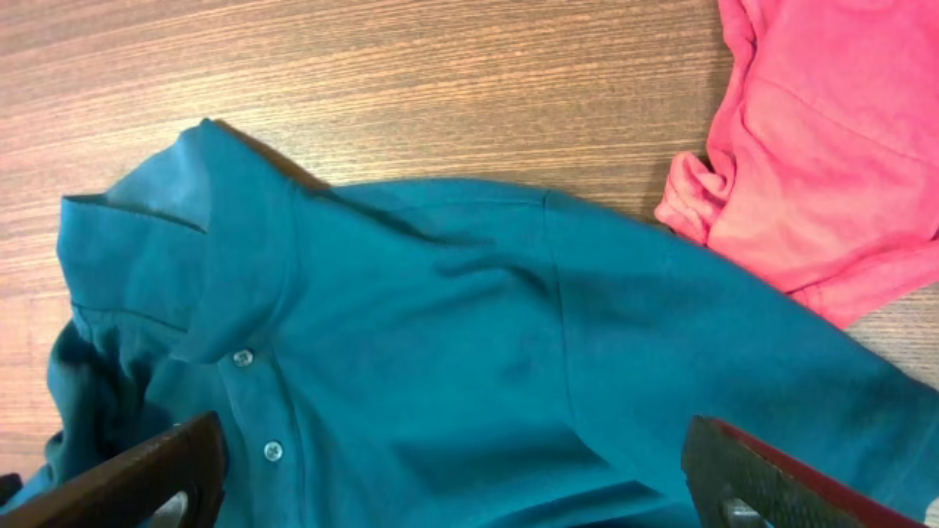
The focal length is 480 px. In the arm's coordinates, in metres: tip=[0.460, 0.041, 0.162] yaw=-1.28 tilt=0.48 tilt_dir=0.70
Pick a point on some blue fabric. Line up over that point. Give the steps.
Blue fabric: pixel (496, 336)
Where the gripper would land: (528, 333)
Offset right in the picture ~ -0.018 m
Offset up in the picture ~ -0.003 m
Picture right, in the arm's axes = (cos(yaw), sin(yaw)) = (cos(-1.28), sin(-1.28)) = (0.287, -0.958)
Picture up, in the arm's axes = (-sin(yaw), cos(yaw)) = (0.958, 0.287)
Move = offset right * picture right + offset up * picture up = -0.018 * (0.287, -0.958) + (-0.003) * (0.958, 0.287) = (-0.008, 0.016) m
New position = tip + move = (0.460, 0.041) + (-0.008, 0.016) = (0.452, 0.057) m
Length of the move = sqrt((-0.008)**2 + 0.016**2) = 0.018 m
Lined up to begin with (within 0.02 m)? 0.018 < 0.02, so yes
